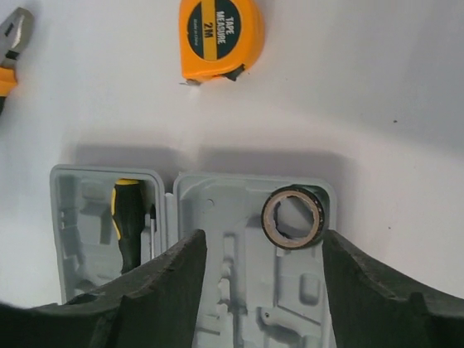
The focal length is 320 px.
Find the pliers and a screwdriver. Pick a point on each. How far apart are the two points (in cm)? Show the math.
Pliers: at (17, 28), depth ≈ 27.7 cm
Screwdriver: at (128, 210), depth ≈ 25.8 cm
Gap across the image ≈ 18.8 cm
Depth gap = 27.7 - 25.8 = 1.9 cm
Total distance = √(gap across the image² + depth gap²) = √(18.8² + 1.9²) = 18.9 cm
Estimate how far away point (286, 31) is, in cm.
22.0
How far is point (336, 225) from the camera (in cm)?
23.0
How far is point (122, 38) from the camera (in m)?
0.262
